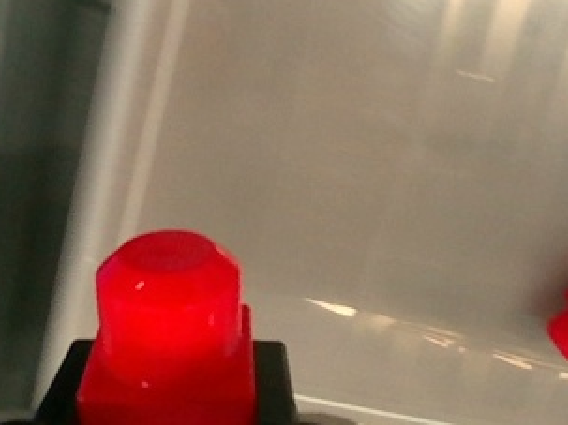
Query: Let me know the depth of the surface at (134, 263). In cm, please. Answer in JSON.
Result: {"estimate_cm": 13.2}
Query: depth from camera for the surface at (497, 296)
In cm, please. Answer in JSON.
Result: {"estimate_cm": 41.3}
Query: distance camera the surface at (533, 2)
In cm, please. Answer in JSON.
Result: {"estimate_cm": 35.7}
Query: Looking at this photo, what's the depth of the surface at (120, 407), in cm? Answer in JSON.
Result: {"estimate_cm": 12.7}
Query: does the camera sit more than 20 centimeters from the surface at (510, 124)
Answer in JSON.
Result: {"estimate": true}
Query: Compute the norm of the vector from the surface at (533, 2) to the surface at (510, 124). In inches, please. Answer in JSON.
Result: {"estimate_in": 2.4}
